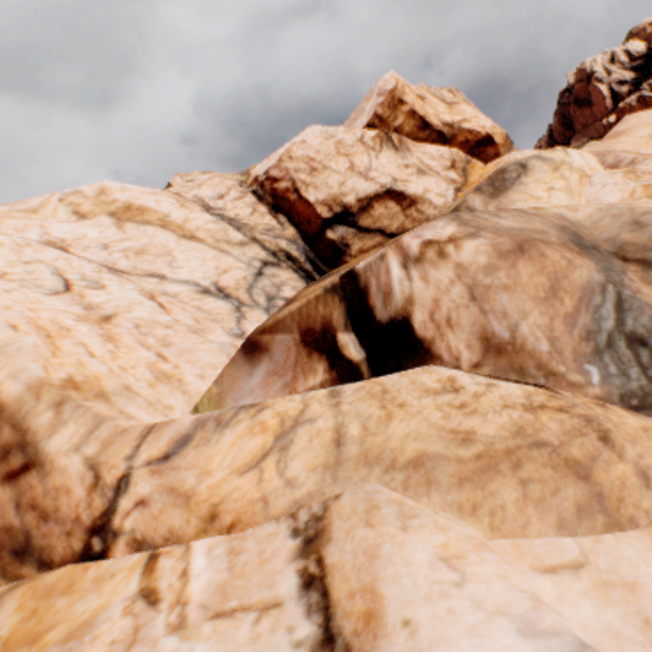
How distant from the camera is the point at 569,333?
8.55 meters

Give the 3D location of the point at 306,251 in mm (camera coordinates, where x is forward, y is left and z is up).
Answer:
(21278, 643, 2858)

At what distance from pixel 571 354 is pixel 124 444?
6.62 meters

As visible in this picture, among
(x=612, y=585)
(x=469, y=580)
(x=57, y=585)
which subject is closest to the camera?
(x=469, y=580)

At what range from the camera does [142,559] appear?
7270 mm

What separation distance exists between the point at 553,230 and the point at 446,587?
21.8ft

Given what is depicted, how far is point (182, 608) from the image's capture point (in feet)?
19.5

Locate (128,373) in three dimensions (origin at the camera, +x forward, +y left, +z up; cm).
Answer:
(1081, 354, -82)

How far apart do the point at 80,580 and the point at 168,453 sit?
1684mm

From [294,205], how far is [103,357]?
1226 centimetres

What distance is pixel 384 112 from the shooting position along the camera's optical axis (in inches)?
943

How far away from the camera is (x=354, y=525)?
6227 millimetres

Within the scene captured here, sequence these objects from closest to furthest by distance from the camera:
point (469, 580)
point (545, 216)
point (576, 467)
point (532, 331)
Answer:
point (469, 580) → point (576, 467) → point (532, 331) → point (545, 216)

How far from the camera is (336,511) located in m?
6.65

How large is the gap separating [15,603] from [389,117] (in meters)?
21.8

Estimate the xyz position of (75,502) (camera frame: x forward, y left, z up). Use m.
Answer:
(7.78, 3.16, -2.22)

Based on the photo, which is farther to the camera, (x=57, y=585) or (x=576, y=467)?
(x=57, y=585)

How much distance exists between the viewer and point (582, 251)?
30.0 feet

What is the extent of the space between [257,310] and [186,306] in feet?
7.76

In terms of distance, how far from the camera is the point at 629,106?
70025mm

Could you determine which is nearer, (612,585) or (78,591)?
(612,585)

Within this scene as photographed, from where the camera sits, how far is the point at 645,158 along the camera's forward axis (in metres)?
15.5
